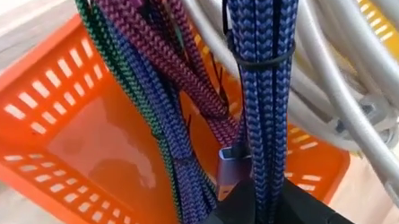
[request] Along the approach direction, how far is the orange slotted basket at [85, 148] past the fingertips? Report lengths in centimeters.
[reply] Something like 5.4 centimeters.
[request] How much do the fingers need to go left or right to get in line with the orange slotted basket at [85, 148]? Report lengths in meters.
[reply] Probably 0.097 meters to the left.
